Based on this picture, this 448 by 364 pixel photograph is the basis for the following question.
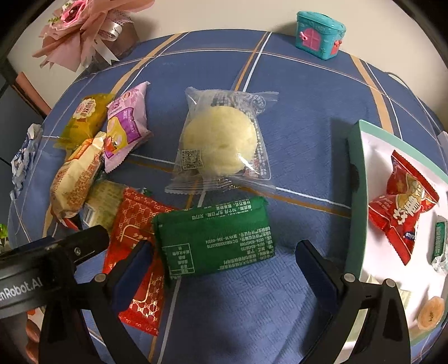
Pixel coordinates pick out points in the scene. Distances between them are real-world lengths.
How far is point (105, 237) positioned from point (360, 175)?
0.661ft

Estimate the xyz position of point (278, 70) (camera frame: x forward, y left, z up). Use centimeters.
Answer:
(18.4, -7.7, 16.9)

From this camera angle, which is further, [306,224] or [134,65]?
[134,65]

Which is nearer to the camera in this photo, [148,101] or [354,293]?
[354,293]

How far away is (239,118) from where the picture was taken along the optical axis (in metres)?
0.12

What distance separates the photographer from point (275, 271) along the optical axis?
0.369 feet

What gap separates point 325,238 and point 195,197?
0.364 ft

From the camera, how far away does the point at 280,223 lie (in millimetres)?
124

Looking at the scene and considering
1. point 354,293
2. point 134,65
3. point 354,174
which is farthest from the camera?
point 134,65

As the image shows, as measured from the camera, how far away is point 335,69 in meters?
0.18

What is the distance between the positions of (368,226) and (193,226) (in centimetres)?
14.8

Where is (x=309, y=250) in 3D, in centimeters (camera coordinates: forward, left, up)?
(8.8, -5.1, -3.4)

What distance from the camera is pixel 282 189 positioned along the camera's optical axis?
13.2 centimetres

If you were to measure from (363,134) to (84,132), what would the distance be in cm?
31.4

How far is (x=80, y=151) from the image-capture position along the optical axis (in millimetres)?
123

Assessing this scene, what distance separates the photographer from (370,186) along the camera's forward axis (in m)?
0.12

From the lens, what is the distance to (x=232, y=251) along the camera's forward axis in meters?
0.10

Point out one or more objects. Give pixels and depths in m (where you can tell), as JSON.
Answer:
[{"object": "clear-wrapped pale bun", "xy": [221, 140]}, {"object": "green packet", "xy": [216, 238], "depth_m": 0.099}, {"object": "teal toy box", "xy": [319, 33]}, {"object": "pink bouquet", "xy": [84, 37]}, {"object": "red candy packet", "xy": [400, 207]}, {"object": "white tray", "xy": [356, 196], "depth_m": 0.112}]
